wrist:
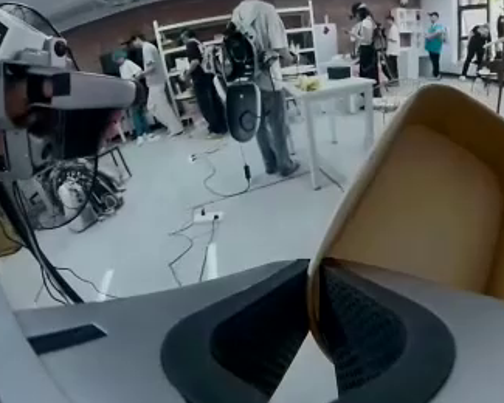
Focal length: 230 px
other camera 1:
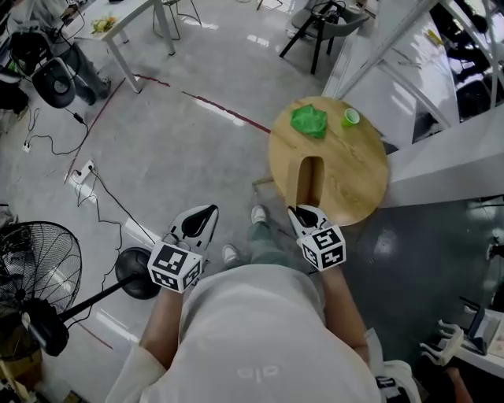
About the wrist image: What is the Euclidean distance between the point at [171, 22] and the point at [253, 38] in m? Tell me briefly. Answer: Just about 3.63 meters.
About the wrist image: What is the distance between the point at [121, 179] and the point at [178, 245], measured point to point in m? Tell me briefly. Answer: About 1.55 meters, straight-line.
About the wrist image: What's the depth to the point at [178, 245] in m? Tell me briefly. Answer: The depth is 1.72 meters.
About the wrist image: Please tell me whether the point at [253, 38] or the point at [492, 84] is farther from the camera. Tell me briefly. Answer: I'd go with the point at [492, 84].
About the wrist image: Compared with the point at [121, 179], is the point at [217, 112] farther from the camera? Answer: yes
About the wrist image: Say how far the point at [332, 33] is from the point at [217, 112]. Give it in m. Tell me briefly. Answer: About 2.93 meters.
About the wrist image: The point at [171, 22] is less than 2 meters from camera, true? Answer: no
